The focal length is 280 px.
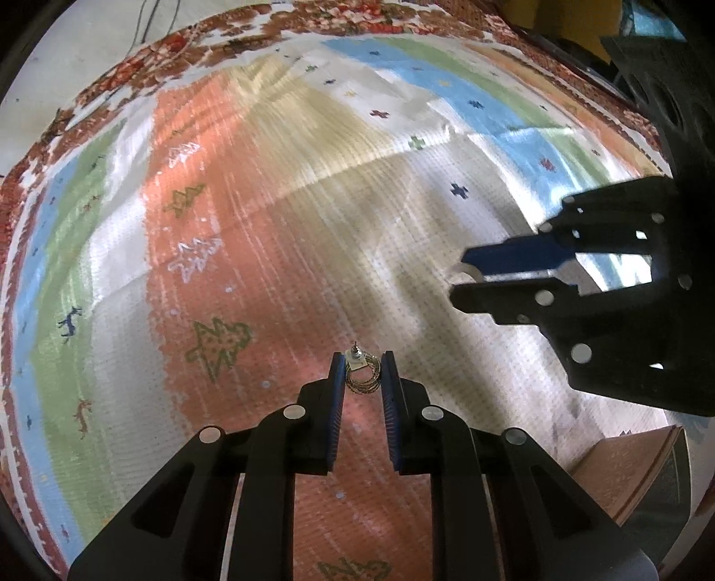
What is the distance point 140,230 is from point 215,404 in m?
0.157

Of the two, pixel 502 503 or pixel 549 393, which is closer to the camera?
pixel 502 503

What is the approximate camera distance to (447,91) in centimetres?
26.2

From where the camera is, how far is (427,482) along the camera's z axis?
0.364 feet

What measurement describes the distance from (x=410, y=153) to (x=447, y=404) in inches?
7.19

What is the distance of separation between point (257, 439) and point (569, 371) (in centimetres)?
9.6

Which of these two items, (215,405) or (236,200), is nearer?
(215,405)

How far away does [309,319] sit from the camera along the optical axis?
14.4cm

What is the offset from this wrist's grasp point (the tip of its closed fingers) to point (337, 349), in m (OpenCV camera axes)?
(-0.012, -0.007, 0.008)

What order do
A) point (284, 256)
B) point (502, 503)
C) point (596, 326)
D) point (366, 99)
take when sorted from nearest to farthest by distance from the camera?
1. point (502, 503)
2. point (596, 326)
3. point (284, 256)
4. point (366, 99)

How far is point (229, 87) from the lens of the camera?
0.861 ft

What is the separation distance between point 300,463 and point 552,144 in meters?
0.387

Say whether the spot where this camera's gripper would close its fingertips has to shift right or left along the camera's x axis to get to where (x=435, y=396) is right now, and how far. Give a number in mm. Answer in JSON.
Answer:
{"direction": "right", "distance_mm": 37}

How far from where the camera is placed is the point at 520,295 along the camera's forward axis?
0.316 ft

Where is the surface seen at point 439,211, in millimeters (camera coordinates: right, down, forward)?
(53, -58, 177)

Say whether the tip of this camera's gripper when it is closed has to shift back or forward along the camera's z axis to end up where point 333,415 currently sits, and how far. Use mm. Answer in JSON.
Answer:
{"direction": "back", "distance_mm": 52}

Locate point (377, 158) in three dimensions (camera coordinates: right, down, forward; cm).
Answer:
(1.2, -10.6, 19.4)

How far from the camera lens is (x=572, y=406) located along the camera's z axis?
0.405 feet

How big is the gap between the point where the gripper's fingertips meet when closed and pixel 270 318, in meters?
0.056

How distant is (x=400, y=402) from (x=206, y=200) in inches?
7.70

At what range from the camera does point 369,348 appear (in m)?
0.139

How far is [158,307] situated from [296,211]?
11.3 cm

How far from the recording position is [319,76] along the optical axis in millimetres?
269

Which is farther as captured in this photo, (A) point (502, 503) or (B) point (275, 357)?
(B) point (275, 357)

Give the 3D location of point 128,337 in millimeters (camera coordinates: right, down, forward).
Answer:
(-154, 28, 131)

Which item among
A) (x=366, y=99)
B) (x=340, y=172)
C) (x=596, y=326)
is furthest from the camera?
(x=366, y=99)

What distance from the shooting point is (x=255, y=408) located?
0.124m
